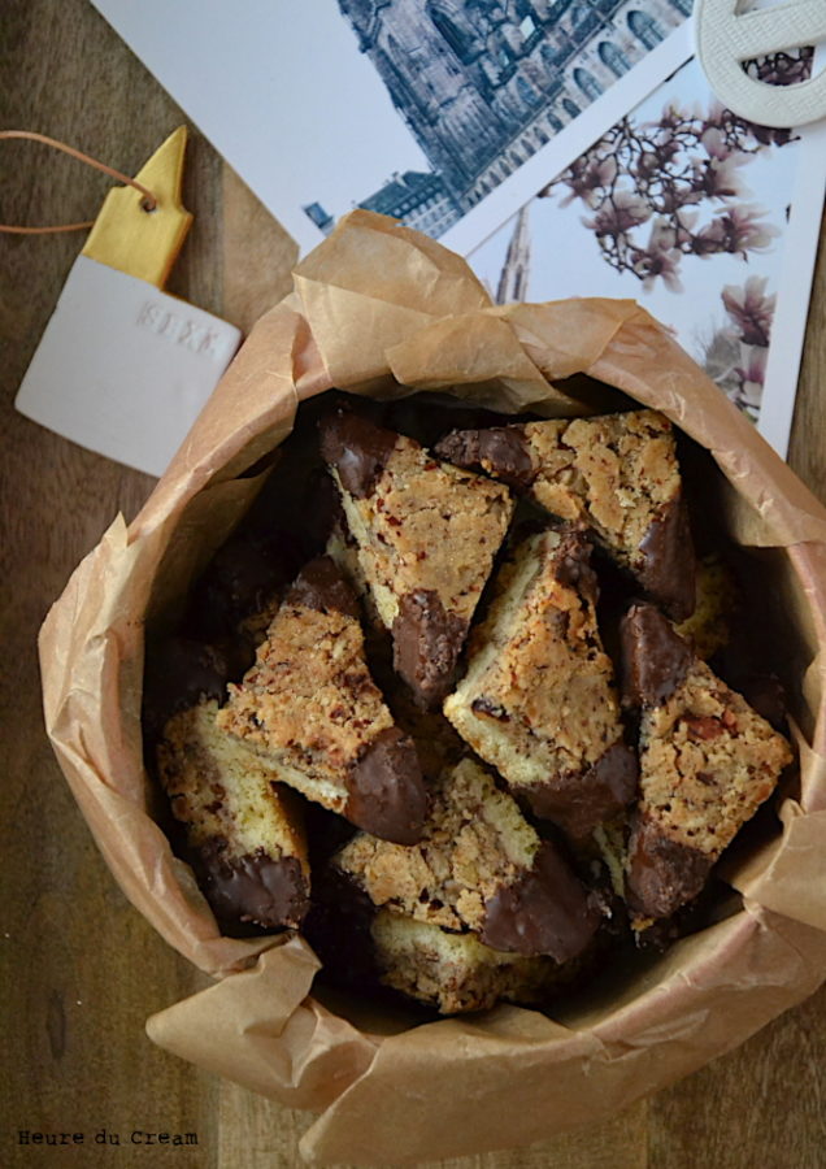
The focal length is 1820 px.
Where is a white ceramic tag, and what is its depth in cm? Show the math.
Pixel: (130, 331)
Opposite edges: (109, 456), (174, 131)
Apparent size = sqrt((174 - 109)^2 + (456 - 131)^2) = 331 px
Actual size ≈ 8.7 cm
Distance = focal length * actual size / apparent size = 1820 * 8.7 / 331 = 47.8 cm
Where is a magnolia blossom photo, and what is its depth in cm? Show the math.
Pixel: (668, 226)
Opposite edges: (494, 296), (795, 172)
Apparent size = sqrt((795 - 494)^2 + (296 - 172)^2) = 326 px
Actual size ≈ 8.6 cm
Distance = focal length * actual size / apparent size = 1820 * 8.6 / 326 = 48.0 cm
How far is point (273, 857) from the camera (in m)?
0.404
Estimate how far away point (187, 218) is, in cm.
47.5
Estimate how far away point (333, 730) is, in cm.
39.9
